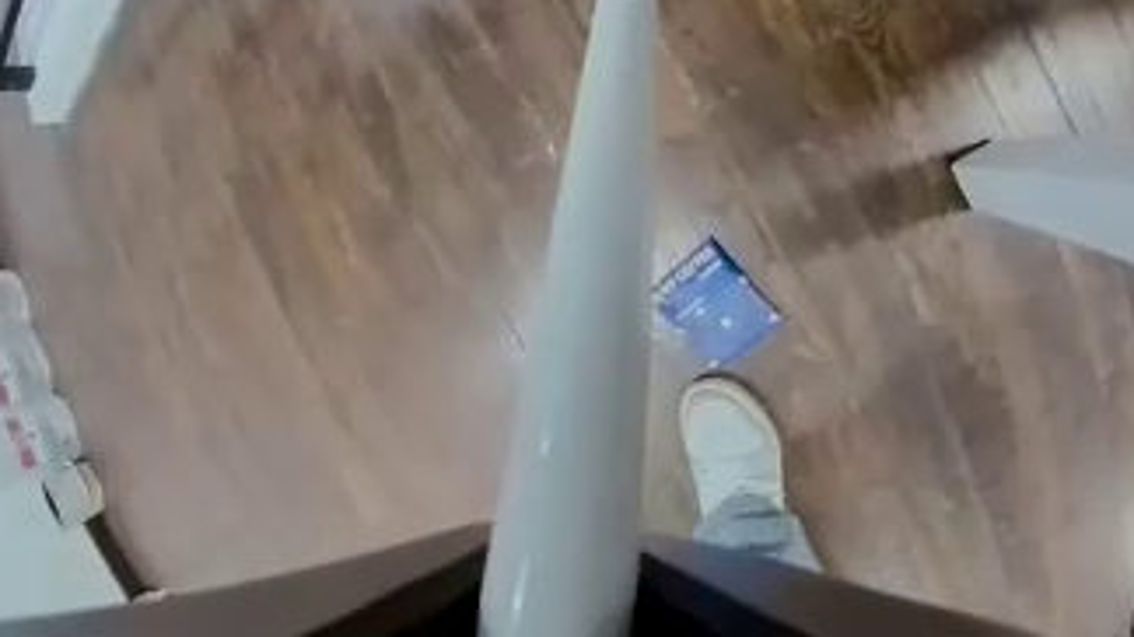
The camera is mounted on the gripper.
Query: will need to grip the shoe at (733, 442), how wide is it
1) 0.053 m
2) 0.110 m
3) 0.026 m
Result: 2
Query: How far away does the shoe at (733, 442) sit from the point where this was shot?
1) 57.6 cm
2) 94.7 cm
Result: 1
